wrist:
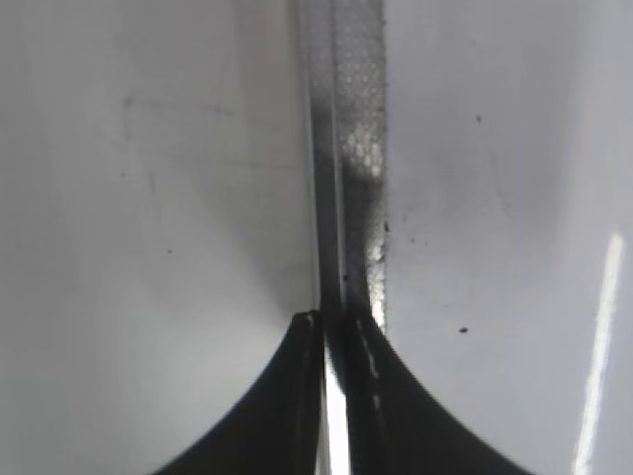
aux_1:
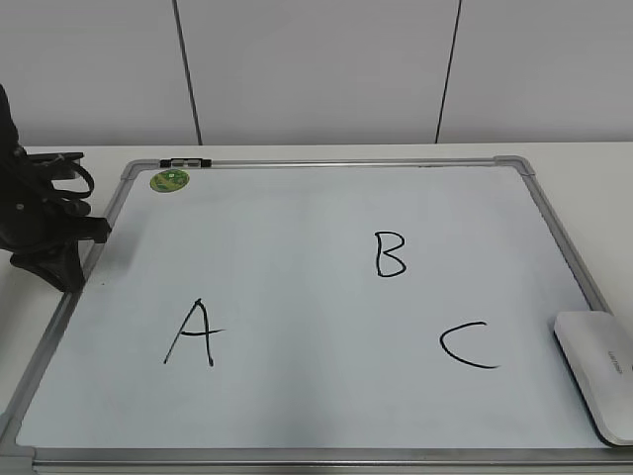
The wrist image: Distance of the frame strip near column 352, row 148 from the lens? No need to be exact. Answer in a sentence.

The estimated depth of the frame strip near column 352, row 148 from the camera is 10 centimetres.

